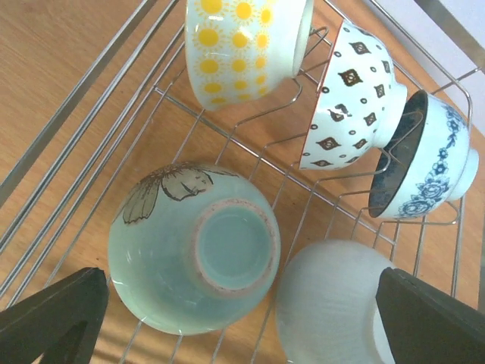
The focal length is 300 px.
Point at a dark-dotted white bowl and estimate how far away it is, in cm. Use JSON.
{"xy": [348, 95], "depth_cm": 18.2}
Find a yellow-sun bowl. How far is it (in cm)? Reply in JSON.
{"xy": [242, 45], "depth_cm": 16.6}
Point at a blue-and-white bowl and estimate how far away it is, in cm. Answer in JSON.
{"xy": [424, 159], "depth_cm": 20.8}
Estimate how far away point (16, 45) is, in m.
0.21
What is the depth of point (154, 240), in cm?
14.3
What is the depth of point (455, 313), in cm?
6.3
